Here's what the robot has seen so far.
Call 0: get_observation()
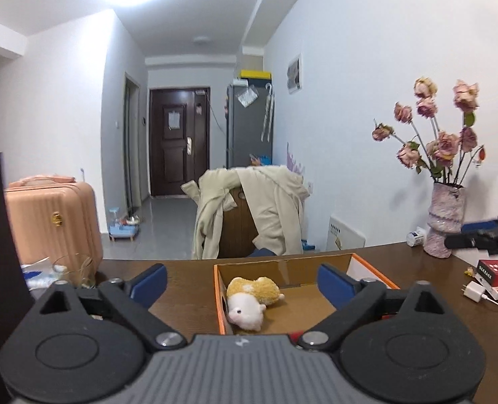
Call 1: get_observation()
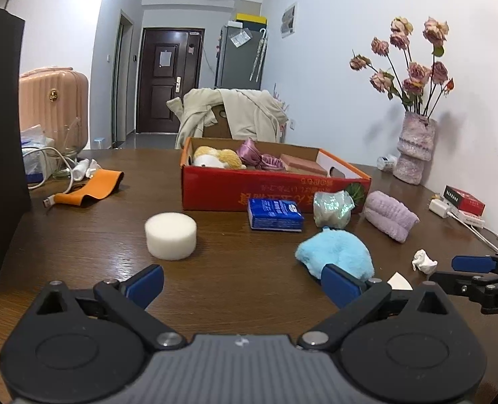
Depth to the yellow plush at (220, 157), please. about 0.49 m
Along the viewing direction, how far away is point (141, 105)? about 4.18 m
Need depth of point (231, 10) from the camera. about 3.59 m
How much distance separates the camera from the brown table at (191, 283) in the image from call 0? about 0.55 m
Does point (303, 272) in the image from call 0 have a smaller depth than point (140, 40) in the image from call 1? yes
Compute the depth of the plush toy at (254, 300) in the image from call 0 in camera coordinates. about 0.42 m
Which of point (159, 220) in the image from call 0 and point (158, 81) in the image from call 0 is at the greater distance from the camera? point (158, 81) in the image from call 0
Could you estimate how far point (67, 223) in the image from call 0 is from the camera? about 0.41 m
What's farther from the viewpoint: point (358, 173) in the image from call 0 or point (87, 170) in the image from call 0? point (87, 170) in the image from call 0
